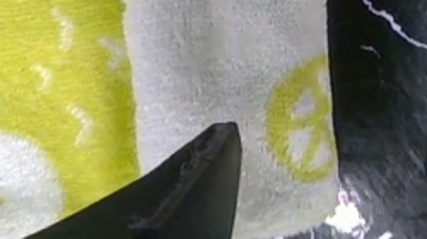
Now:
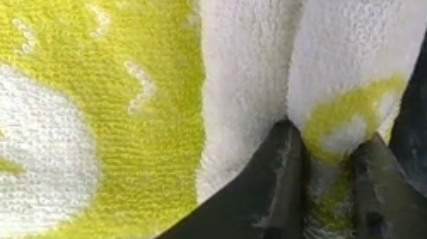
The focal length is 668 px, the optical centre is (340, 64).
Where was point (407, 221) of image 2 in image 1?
on the gripper
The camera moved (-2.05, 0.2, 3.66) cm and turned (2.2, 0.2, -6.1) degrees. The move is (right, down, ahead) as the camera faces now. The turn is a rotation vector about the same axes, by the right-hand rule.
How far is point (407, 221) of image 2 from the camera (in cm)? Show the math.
Match in image 1: it moves with the camera, so can't triangulate
Estimated depth ~ 9.3 cm
